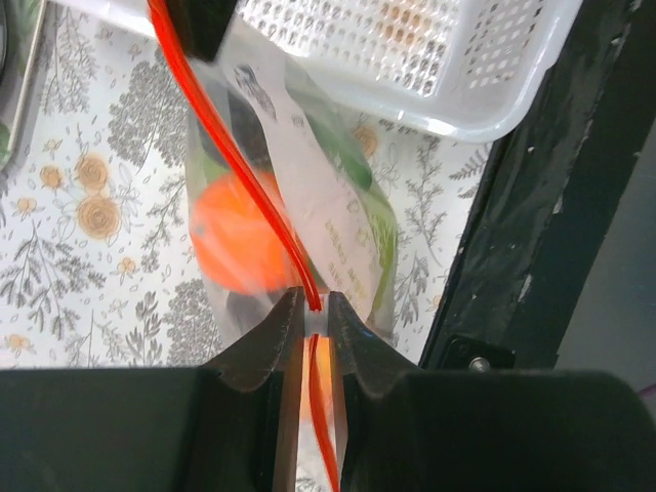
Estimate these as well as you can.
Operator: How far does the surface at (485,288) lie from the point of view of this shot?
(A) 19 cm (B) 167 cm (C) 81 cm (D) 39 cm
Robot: (D)
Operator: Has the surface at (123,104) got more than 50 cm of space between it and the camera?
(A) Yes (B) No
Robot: (B)
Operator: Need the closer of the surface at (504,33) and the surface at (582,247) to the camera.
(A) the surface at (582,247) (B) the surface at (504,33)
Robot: (B)
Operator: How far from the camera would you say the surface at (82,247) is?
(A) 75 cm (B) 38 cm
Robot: (B)
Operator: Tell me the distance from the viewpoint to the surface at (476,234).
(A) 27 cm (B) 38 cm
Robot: (B)
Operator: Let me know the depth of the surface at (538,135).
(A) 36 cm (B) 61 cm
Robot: (A)
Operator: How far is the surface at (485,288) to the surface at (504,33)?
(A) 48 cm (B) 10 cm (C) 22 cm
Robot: (C)
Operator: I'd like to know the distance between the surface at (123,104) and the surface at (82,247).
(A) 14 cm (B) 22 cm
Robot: (A)
